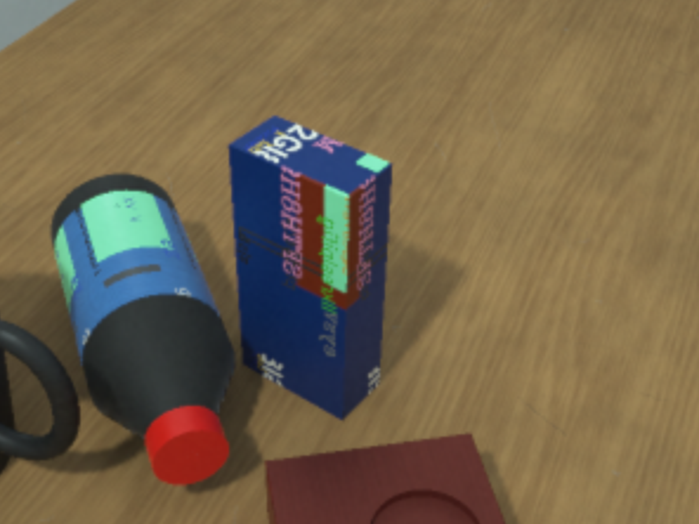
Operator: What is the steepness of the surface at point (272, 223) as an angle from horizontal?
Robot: 90 deg.
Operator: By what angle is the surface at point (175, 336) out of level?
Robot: 33 deg.
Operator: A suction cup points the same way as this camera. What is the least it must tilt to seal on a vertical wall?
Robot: 39 deg.
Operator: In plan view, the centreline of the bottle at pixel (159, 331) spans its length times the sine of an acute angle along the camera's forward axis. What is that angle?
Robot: 69 deg.
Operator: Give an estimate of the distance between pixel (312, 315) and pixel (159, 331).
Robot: 6.2 centimeters.
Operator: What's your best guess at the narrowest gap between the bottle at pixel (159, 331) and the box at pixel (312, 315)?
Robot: 0.9 centimeters.
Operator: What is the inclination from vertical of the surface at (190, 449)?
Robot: 0 deg.
